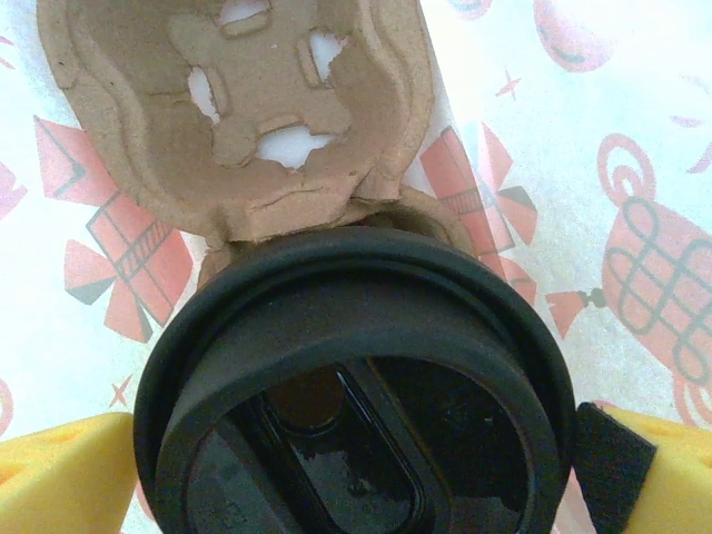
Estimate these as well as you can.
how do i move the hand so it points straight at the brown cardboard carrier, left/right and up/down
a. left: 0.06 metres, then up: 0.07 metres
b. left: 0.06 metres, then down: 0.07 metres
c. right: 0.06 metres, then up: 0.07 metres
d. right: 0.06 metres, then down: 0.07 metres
a
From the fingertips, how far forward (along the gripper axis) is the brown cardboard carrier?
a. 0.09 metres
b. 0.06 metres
b
